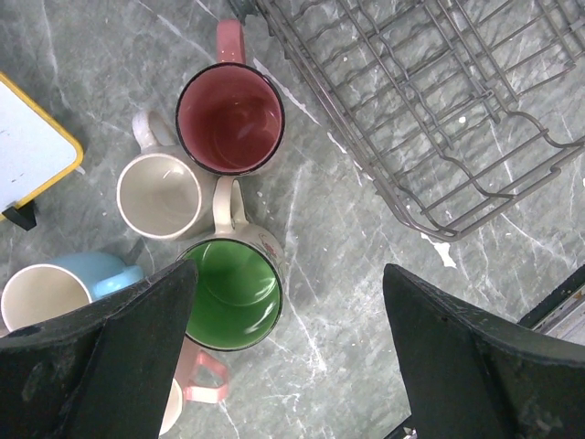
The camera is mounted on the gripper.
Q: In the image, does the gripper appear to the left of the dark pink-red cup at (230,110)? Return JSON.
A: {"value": false}
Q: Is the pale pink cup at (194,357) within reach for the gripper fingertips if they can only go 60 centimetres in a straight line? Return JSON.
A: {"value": true}
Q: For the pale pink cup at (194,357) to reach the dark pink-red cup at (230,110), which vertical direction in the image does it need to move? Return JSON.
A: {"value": "up"}
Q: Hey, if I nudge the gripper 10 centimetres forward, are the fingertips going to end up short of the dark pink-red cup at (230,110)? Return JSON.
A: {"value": true}
